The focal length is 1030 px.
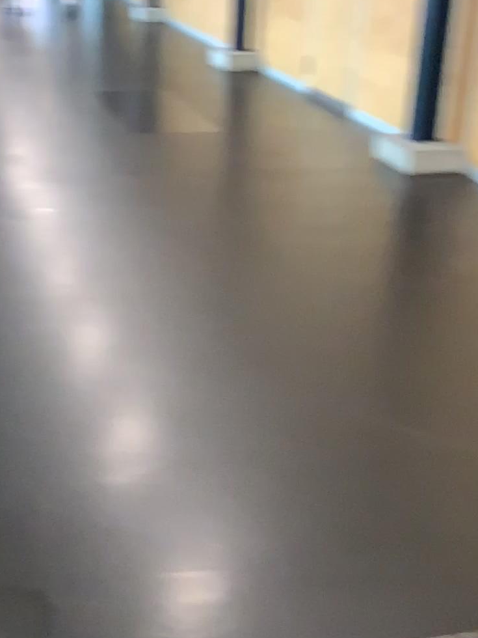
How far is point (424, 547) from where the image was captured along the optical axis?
2780 mm

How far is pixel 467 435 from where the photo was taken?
3.37m

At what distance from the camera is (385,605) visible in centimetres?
254

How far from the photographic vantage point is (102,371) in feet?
12.0

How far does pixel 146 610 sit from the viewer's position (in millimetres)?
2456

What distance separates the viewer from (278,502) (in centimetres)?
294

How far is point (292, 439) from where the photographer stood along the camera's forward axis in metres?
3.28

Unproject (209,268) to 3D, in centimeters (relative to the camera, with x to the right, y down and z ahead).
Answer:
(-13, -23, 463)

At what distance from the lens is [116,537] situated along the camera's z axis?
2.72 meters

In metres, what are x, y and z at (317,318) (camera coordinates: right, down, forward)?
(0.31, -0.01, 4.19)

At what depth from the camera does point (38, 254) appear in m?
4.70

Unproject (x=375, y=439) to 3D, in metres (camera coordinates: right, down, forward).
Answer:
(0.43, 0.38, 3.31)
